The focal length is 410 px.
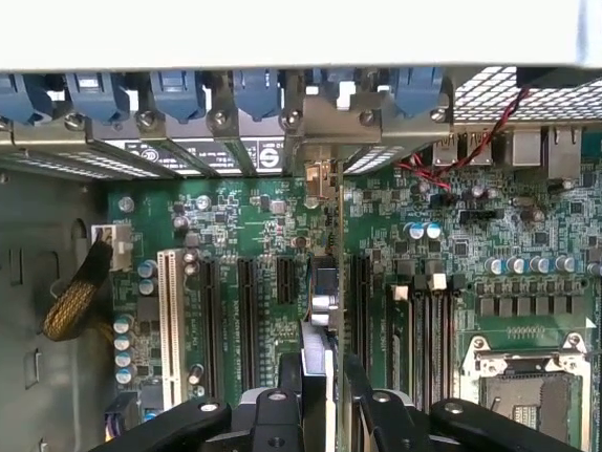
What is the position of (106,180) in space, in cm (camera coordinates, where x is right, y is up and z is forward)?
(-10.5, 2.4, 22.0)

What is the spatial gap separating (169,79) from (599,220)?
0.244m

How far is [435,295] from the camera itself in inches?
8.58

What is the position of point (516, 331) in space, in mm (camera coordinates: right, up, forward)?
(122, -60, 233)

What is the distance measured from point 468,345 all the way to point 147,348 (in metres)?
0.179

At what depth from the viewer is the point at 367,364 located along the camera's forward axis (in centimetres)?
22.8

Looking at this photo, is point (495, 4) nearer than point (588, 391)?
Yes

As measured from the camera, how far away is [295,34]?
2.91 inches

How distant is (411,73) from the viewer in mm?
102

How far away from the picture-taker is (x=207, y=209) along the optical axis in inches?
8.80

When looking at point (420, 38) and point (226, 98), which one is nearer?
point (420, 38)

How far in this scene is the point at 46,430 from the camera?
0.550 feet

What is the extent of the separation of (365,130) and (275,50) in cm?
5.0

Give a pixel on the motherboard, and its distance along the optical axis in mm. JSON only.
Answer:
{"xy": [540, 236], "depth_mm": 233}

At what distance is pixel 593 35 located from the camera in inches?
3.09

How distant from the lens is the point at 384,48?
0.247 ft

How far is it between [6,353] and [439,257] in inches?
8.12

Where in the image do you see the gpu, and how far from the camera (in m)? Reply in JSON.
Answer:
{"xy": [321, 298], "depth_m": 0.146}
